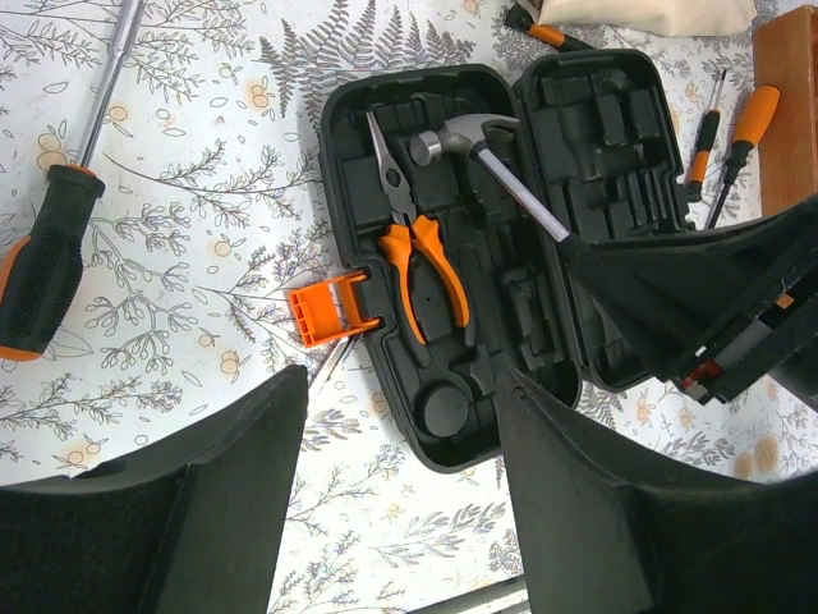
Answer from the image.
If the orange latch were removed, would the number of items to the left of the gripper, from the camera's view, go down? yes
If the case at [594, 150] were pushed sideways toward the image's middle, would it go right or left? left
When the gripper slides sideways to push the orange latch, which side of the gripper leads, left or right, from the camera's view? left
